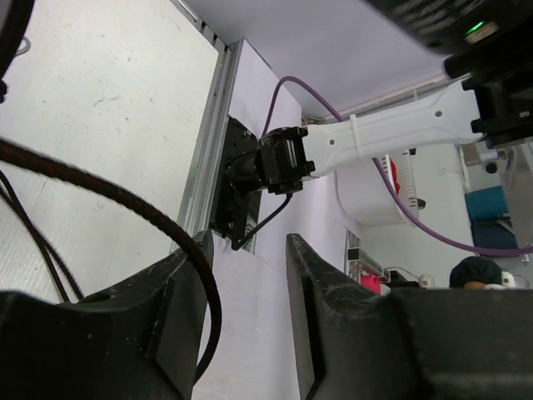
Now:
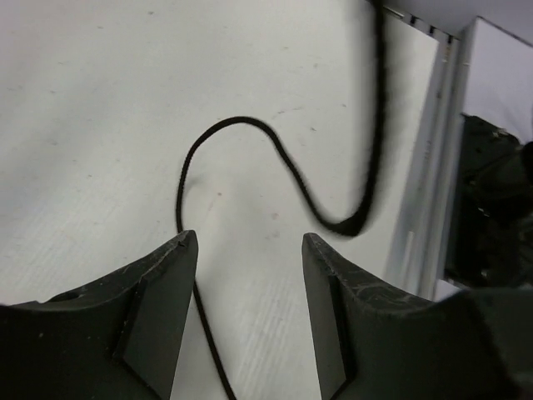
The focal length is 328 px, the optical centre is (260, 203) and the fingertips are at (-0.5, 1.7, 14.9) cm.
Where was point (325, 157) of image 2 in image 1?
[136, 144]
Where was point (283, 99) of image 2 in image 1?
[102, 88]
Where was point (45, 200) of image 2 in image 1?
out of view
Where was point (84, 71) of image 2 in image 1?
out of view
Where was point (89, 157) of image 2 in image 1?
out of view
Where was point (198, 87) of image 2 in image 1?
[20, 63]
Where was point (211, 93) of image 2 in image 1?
[35, 73]
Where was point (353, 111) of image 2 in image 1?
[159, 106]
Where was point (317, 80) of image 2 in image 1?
[130, 73]
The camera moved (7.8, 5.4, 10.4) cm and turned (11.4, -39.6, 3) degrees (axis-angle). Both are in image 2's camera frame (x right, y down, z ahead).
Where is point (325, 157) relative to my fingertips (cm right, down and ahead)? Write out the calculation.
In image 1: (136, 144)
Lens distortion: small
Without the rotation = (136, 144) rotated by (-11.4, 39.6, -3) degrees = (372, 213)
Shift in y = 213 − 157 = 56 px
Pixels from centre = 213 − 203 = 10 px
Depth = (focal length × move down − pixels from centre × move ahead) ÷ shift = (328 × 5.4 − 10 × 10.4) ÷ 56 = (1771.2 − 104) ÷ 56 = 1667.2 ÷ 56 = 29.8 cm
Right of the camera = (x − centre x) × depth ÷ focal length = (325 − 260) × 29.8 ÷ 328 = 5.9 cm
Down from the camera = (y − centre y) × depth ÷ focal length = (157 − 203) × 29.8 ÷ 328 = -4.2 cm
Offset = (right, down, depth) − fingertips = (5.9, -4.2, 29.8) − (-0.5, 1.7, 14.9) = (6.4, -5.9, 14.9) cm
Between the fingers? no
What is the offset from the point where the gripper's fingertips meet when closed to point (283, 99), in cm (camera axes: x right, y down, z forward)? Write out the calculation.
In image 1: (102, 88)
Lens distortion: small
Without the rotation = (102, 88) rotated by (-11.4, 39.6, -3) degrees = (340, 167)
Shift in y = 167 − 99 = 68 px
Pixels from centre = 167 − 203 = -36 px
Depth = (focal length × move down − pixels from centre × move ahead) ÷ shift = (328 × 5.4 − (-36) × 10.4) ÷ 68 = (1771.2 − (-374.4)) ÷ 68 = 2145.6 ÷ 68 = 31.6 cm
Right of the camera = (x − centre x) × depth ÷ focal length = (283 − 260) × 31.6 ÷ 328 = 2.2 cm
Down from the camera = (y − centre y) × depth ÷ focal length = (99 − 203) × 31.6 ÷ 328 = -10.0 cm
Offset = (right, down, depth) − fingertips = (2.2, -10.0, 31.6) − (-0.5, 1.7, 14.9) = (2.7, -11.7, 16.7) cm
Between the fingers? no
